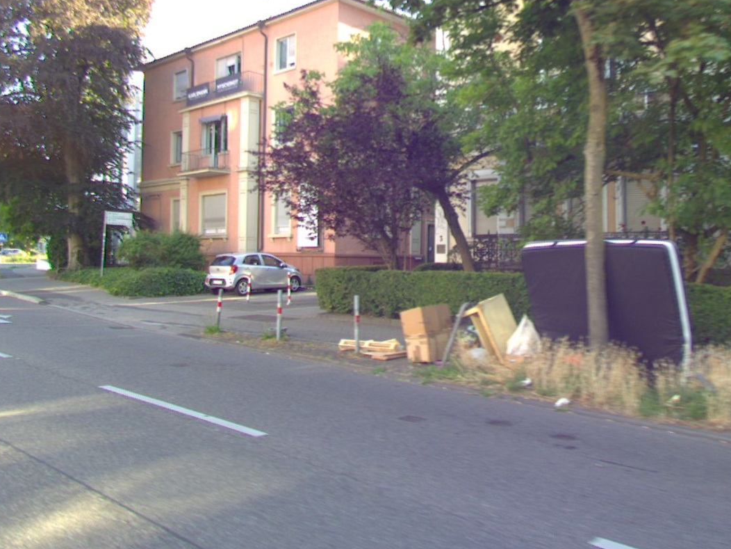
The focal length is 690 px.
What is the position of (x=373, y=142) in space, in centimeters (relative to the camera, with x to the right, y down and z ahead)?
(20, -281, 1503)

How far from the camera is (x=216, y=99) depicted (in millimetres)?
32092

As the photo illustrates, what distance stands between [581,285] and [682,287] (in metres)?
1.19

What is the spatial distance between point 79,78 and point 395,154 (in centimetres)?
2533

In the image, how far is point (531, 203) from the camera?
1274cm

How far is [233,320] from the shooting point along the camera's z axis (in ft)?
55.4

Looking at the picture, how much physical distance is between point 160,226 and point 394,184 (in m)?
26.1

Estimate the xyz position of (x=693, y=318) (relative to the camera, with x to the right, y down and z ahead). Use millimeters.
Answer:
(3655, 482, 7481)

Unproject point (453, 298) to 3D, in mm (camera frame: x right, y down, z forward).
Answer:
(1712, 442, 13314)

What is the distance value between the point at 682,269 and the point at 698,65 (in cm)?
218

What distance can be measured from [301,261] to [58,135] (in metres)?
13.1

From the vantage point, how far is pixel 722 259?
10.6 m

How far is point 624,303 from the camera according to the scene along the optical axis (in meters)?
7.84

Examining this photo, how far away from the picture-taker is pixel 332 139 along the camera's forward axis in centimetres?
1503

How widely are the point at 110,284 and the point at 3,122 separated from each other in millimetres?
8936

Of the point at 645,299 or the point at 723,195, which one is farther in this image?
the point at 723,195

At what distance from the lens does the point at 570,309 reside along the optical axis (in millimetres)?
8415

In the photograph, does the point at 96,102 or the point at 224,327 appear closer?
the point at 224,327

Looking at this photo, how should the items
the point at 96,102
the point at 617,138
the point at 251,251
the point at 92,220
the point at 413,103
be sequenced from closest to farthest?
the point at 617,138, the point at 413,103, the point at 251,251, the point at 92,220, the point at 96,102

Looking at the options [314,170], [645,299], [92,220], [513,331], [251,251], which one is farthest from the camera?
[92,220]

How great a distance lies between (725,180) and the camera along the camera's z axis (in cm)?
924

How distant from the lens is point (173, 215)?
120 feet
